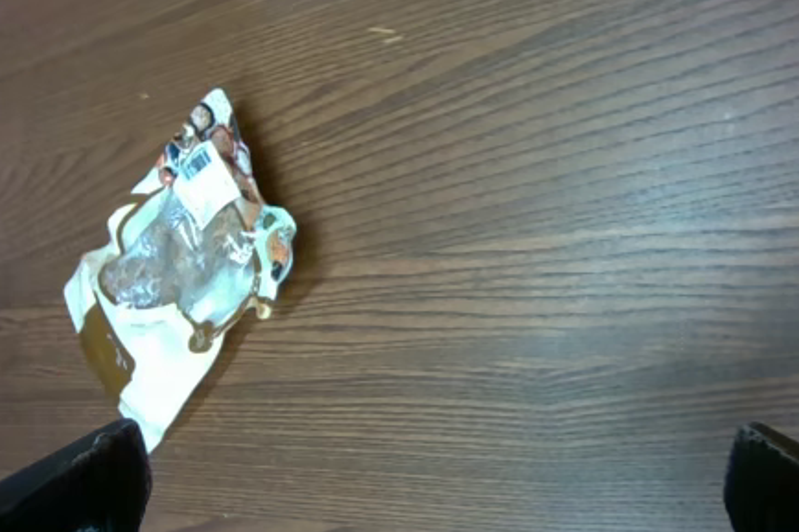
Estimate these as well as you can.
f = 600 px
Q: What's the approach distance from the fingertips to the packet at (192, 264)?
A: 280 mm.
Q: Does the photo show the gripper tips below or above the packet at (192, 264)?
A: Below.
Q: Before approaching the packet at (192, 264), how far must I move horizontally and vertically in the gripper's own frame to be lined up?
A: Left 163 mm, down 112 mm.
